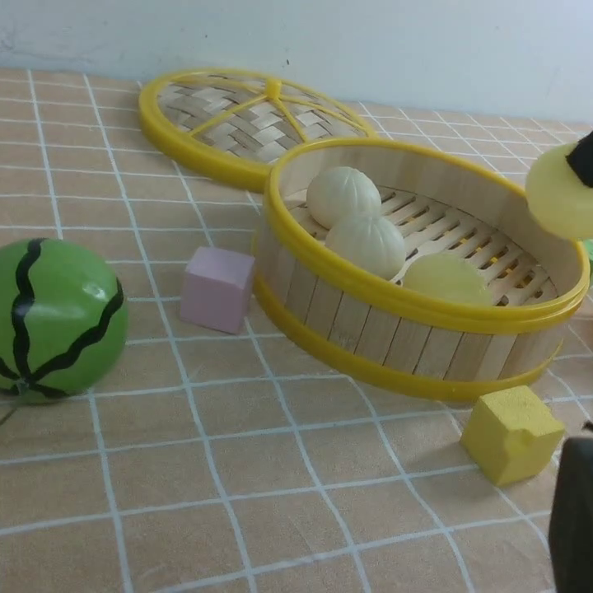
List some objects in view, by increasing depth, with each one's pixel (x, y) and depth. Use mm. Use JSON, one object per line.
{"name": "yellow cube", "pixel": [511, 435], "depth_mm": 380}
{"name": "yellow bamboo steamer basket", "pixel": [370, 329], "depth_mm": 417}
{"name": "purple cube", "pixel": [217, 288], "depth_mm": 421}
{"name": "white ball", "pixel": [372, 243], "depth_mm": 449}
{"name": "white ball", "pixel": [336, 193], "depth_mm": 494}
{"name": "yellow woven steamer lid", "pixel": [229, 127], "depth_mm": 614}

